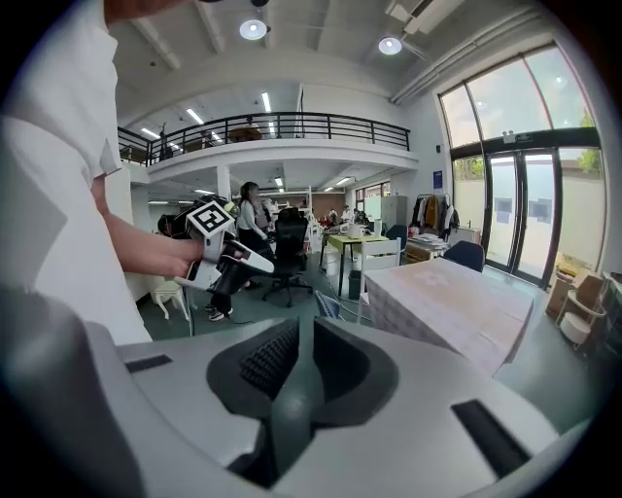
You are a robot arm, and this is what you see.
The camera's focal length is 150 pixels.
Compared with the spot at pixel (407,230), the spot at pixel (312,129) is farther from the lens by 99 cm.
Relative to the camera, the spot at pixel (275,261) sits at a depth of 194 cm.
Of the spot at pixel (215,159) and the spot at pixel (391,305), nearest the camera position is the spot at pixel (391,305).
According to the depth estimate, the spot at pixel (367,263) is 108 cm from the camera.
